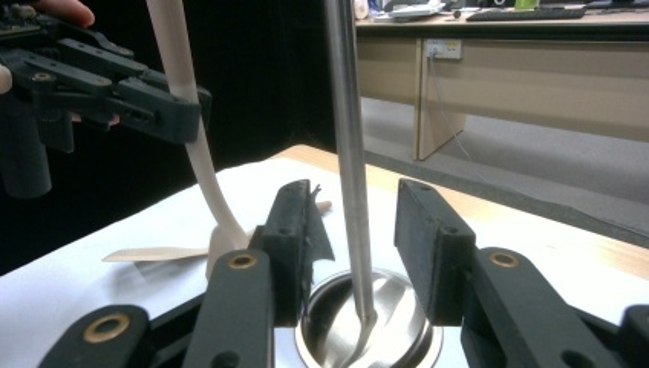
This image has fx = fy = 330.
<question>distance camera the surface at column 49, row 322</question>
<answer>About 15.1 inches</answer>
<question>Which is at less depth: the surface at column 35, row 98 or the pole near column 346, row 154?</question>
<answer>The surface at column 35, row 98</answer>
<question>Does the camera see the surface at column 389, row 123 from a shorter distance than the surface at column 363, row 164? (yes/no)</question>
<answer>No</answer>
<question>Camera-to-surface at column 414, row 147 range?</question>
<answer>About 75.5 inches</answer>
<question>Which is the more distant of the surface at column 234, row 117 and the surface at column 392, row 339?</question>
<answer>The surface at column 234, row 117</answer>
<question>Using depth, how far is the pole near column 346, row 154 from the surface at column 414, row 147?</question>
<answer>About 69.6 inches</answer>
